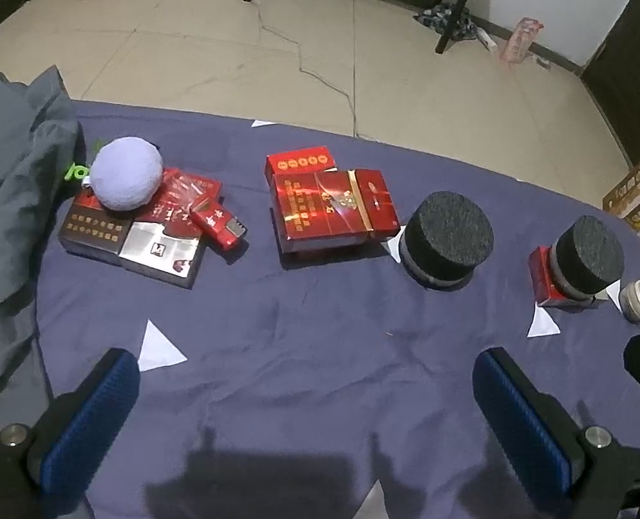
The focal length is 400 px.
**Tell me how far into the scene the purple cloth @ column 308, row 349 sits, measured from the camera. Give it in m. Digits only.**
0.279

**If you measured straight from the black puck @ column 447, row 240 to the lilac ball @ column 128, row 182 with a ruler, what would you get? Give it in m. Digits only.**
0.233

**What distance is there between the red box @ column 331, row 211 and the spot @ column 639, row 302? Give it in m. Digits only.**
0.379

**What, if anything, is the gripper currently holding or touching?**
The gripper is not holding anything.

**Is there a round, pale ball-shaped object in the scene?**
Yes, there is.

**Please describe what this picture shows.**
The picture shows an open gripper with blue pads over a purple cloth on which red boxes, a pale ball and dark cylindrical objects are placed, with a tiled floor in the background.

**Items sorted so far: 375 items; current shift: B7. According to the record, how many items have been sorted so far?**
A total of 375 items have been sorted so far.

